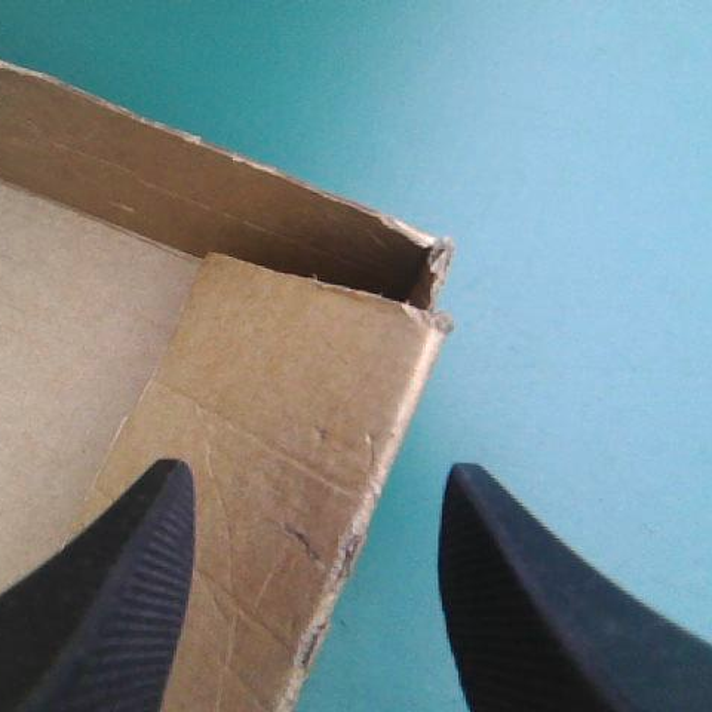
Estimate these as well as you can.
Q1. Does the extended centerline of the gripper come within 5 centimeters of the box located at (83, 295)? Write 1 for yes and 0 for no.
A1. 0

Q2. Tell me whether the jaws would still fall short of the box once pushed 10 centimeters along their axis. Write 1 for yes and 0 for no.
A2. 1

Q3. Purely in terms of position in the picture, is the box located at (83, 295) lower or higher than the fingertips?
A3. higher

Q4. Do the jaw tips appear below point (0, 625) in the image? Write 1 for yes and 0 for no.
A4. 0

